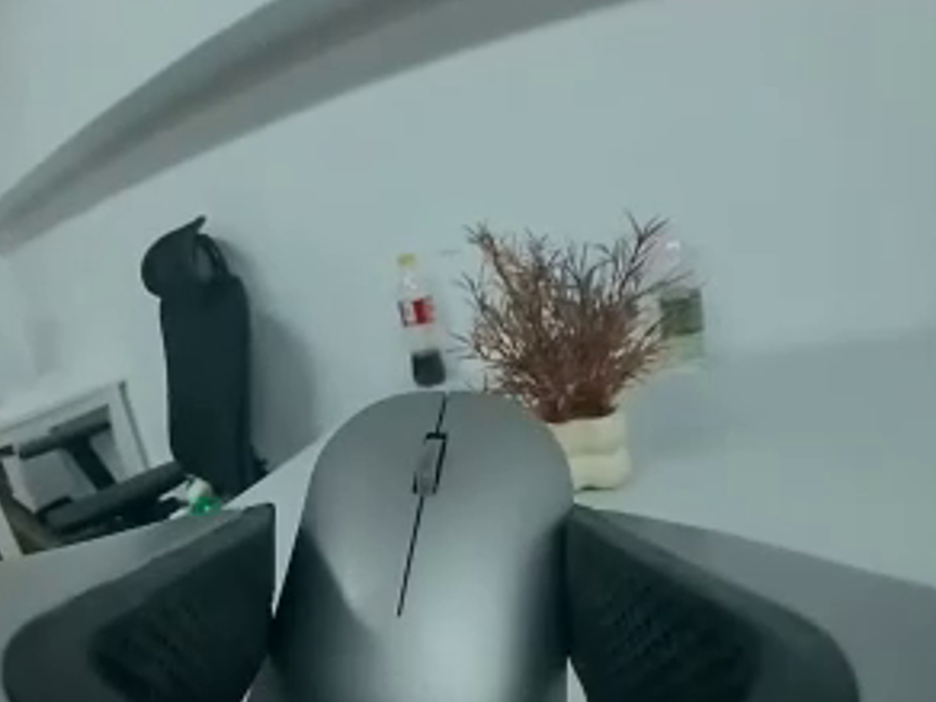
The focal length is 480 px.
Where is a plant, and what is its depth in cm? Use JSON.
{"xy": [559, 322], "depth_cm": 41.8}
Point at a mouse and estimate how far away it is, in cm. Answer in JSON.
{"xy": [424, 527], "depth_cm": 9.0}
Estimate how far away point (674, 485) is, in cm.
42.1
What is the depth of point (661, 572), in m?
0.061
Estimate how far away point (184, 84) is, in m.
1.014
